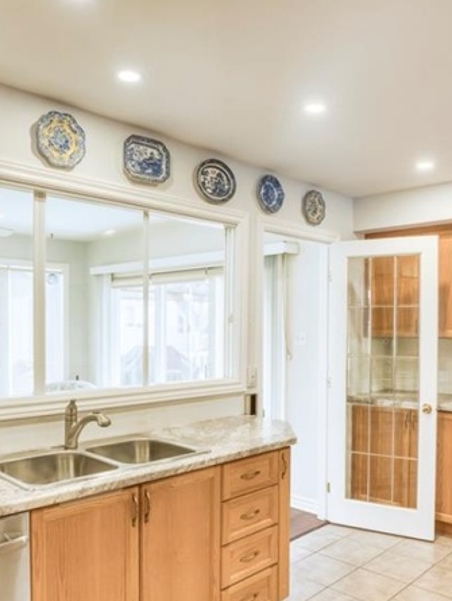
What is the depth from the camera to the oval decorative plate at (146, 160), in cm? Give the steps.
Opposite edges: (146, 136), (146, 185)
True size across the view ≈ 25.9 cm
Size in the image = 185 - 136 = 49 px
Focal length ≈ 530 px
Depth = focal length × true size / size in the image = 530 × 25.9 / 49 = 280.1 cm
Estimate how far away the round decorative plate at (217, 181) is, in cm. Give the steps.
Opposite edges: (215, 158), (215, 205)
True size across the view ≈ 27.7 cm
Size in the image = 205 - 158 = 47 px
Depth = focal length × true size / size in the image = 530 × 27.7 / 47 = 312.4 cm
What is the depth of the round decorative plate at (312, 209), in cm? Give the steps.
Opposite edges: (313, 189), (313, 226)
True size across the view ≈ 27.1 cm
Size in the image = 226 - 189 = 37 px
Depth = focal length × true size / size in the image = 530 × 27.1 / 37 = 388.2 cm
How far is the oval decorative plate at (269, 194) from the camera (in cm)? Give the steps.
Opposite edges: (270, 173), (270, 215)
True size across the view ≈ 27.3 cm
Size in the image = 215 - 173 = 42 px
Depth = focal length × true size / size in the image = 530 × 27.3 / 42 = 344.5 cm
